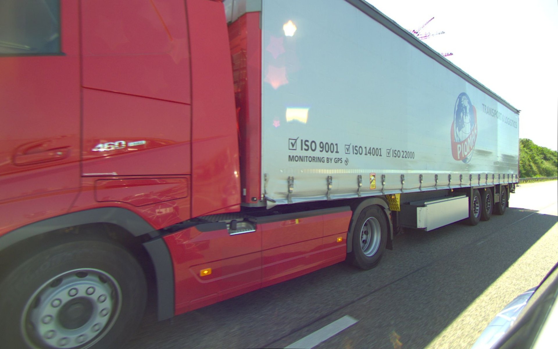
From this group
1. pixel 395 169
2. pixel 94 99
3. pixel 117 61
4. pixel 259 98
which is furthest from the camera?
pixel 395 169

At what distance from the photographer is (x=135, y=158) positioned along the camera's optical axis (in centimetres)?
226

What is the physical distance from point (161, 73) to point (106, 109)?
1.80 ft

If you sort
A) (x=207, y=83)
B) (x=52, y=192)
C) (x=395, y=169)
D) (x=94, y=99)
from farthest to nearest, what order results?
(x=395, y=169), (x=207, y=83), (x=94, y=99), (x=52, y=192)

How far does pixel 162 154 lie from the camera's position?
2.39 m

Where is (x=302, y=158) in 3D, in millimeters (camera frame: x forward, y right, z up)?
(3422, 320, 150)

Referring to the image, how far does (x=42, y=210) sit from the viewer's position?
1906 mm

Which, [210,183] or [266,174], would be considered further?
[266,174]

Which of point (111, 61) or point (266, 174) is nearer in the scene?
point (111, 61)

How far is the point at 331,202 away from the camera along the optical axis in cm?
471

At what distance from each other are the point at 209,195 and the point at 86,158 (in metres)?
0.99

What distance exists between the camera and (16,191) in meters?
1.86

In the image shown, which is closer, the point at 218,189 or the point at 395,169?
the point at 218,189

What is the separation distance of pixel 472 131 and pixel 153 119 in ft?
26.6

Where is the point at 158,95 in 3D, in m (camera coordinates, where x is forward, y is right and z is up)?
(2.37, -0.96, 0.60)

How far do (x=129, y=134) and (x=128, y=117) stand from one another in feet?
0.42

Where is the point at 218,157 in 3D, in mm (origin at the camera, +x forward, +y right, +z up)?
(2745, -539, 128)

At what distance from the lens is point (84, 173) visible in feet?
6.75

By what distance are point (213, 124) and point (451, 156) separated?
20.1 ft

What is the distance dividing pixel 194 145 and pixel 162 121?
330 millimetres

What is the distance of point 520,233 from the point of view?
276 inches

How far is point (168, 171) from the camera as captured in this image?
243 centimetres

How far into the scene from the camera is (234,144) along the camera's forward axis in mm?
2905
